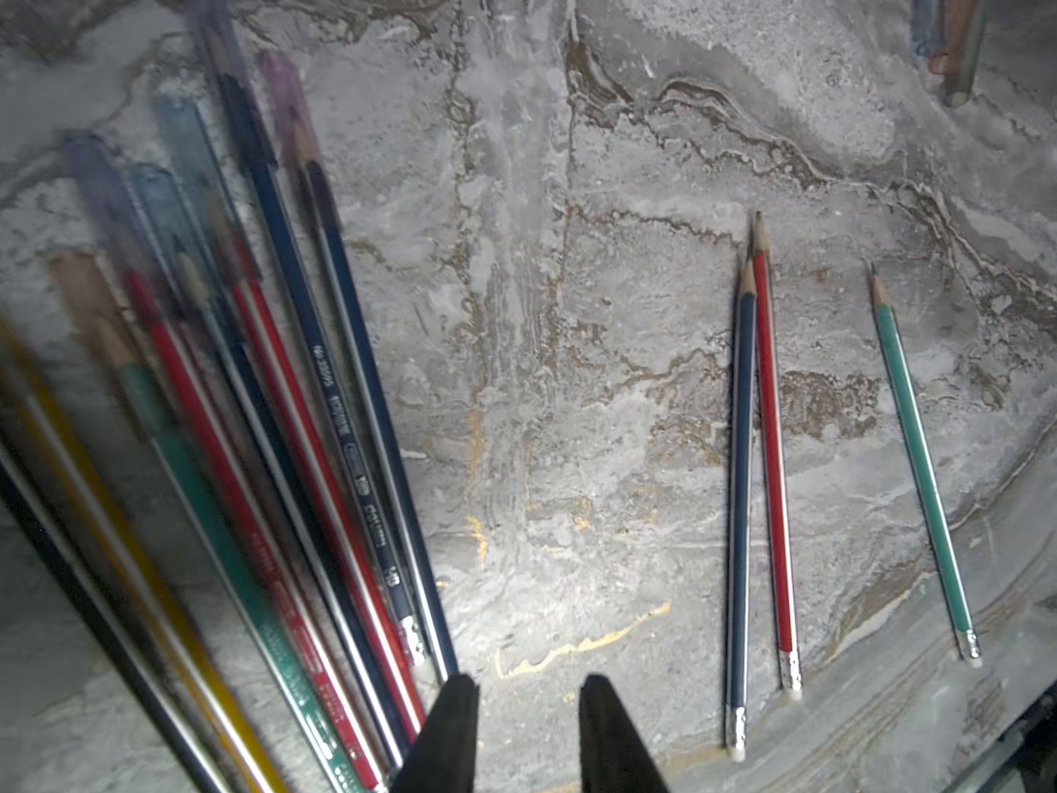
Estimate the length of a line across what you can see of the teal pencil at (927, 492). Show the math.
True size: about 18.5 cm
Opposite edges: (870, 266), (972, 665)
Apparent size = sqrt((972 - 870)^2 + (665 - 266)^2) = 412 px
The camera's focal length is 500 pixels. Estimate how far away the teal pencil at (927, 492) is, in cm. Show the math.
Distance from the camera = focal length * true size / apparent size = 500 * 18.5 / 412 = 22.5 cm
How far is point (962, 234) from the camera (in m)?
0.244
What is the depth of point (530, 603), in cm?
17.2
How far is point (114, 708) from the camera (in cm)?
13.4
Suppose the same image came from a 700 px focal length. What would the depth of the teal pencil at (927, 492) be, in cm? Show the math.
Distance from the camera = focal length * true size / apparent size = 700 * 18.5 / 412 = 31.4 cm
